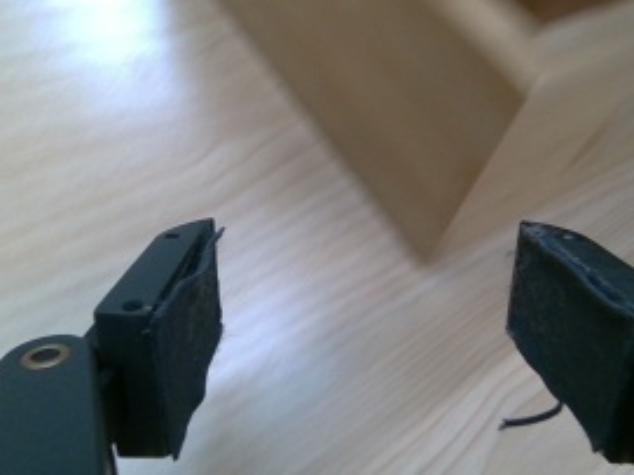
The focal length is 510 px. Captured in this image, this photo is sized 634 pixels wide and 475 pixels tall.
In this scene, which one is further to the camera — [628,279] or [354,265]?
[354,265]

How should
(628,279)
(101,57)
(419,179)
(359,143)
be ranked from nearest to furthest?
(628,279) → (419,179) → (359,143) → (101,57)

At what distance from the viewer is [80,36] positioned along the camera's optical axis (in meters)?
0.198

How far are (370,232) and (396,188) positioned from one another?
0.059 ft

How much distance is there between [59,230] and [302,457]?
98 millimetres

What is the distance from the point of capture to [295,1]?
0.541ft

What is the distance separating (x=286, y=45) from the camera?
18.1 cm

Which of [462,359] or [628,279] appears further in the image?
[462,359]

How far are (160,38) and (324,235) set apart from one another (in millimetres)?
108

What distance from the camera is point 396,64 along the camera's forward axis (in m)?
0.134

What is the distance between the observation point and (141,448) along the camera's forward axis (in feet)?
0.242

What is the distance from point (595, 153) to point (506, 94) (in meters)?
0.076

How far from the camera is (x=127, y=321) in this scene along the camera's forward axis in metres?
0.069

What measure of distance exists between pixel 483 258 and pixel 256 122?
0.093 m

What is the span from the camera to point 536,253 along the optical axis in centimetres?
9.2

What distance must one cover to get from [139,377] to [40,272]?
0.094 meters

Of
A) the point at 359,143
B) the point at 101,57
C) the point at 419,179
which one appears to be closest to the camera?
the point at 419,179

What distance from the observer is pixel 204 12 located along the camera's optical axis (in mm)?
213

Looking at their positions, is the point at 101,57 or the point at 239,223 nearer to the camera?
the point at 239,223

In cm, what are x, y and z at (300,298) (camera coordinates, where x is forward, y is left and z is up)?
(15.2, 0.5, -1.8)

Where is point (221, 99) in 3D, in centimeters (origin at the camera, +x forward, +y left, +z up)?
(18.9, 3.5, 5.1)

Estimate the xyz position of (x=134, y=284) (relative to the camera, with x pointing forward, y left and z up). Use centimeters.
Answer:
(7.7, 2.8, -0.7)

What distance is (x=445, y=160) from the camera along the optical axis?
0.436 ft
